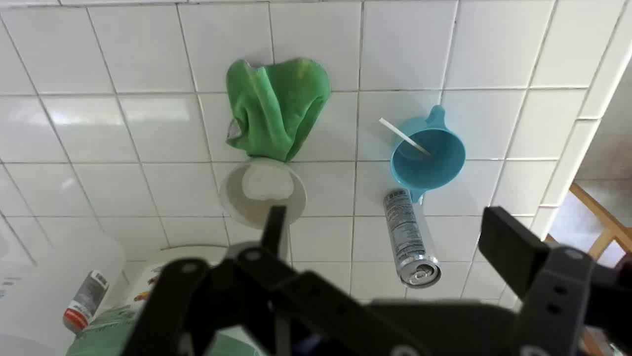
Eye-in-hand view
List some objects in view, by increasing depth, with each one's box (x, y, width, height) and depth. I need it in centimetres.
silver can: [383, 189, 58, 99], 46.7 cm
green cloth: [226, 58, 105, 104], 48.1 cm
blue plastic cup: [390, 105, 76, 98], 51.9 cm
white bowl: [220, 158, 87, 71], 57.1 cm

